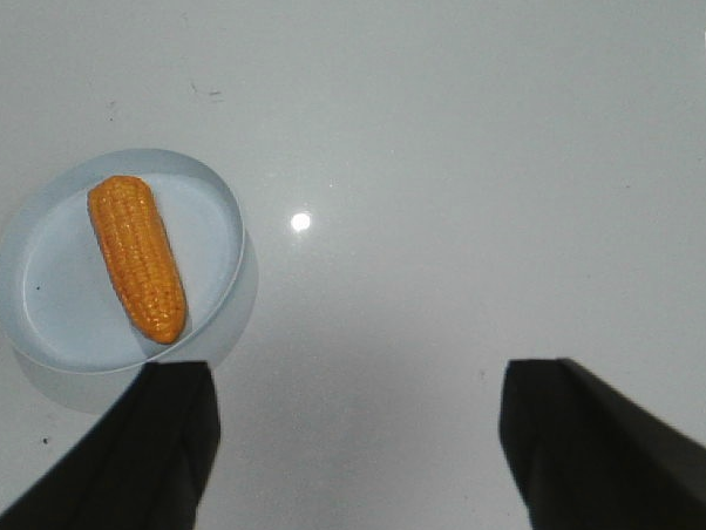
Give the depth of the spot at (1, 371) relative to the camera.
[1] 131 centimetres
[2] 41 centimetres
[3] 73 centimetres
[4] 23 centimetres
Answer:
[2]
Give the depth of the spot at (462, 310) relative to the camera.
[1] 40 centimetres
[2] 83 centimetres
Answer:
[1]
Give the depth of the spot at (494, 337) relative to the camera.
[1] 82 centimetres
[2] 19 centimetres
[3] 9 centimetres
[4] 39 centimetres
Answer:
[4]
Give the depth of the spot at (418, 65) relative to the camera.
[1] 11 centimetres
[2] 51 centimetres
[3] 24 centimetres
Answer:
[2]
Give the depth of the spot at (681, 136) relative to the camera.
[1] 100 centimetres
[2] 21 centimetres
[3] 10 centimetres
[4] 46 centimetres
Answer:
[4]
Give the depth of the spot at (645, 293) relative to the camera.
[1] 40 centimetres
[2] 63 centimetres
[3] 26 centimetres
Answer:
[1]
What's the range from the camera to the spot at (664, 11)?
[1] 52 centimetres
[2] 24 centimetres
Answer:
[1]
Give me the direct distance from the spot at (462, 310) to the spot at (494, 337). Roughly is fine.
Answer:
3 centimetres
